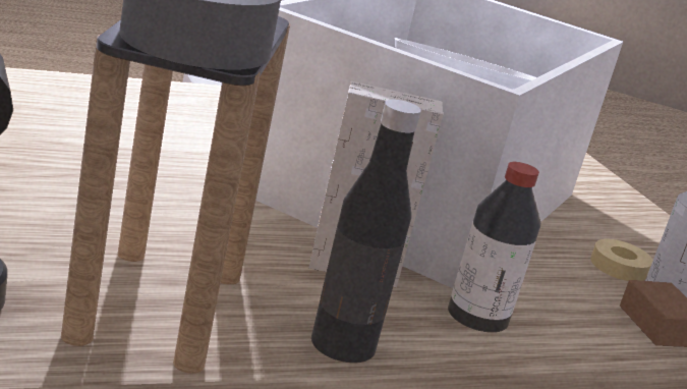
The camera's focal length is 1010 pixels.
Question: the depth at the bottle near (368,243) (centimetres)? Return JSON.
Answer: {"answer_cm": 83.9}

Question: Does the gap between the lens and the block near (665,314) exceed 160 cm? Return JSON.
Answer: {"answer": false}

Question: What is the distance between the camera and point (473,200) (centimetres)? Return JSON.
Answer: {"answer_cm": 102.0}

